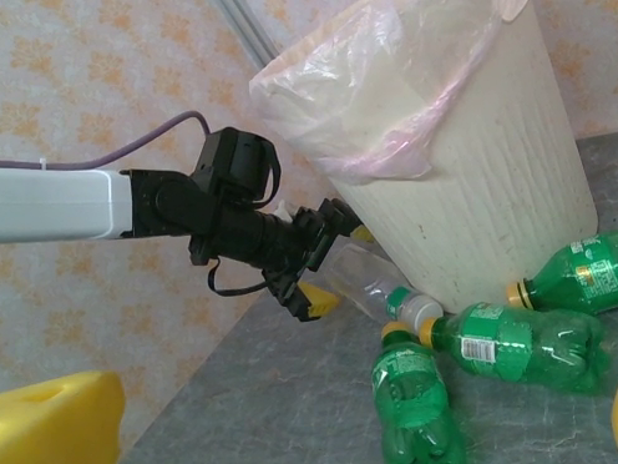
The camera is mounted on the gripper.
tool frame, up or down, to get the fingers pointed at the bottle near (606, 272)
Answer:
down
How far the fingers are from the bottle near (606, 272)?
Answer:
14 in
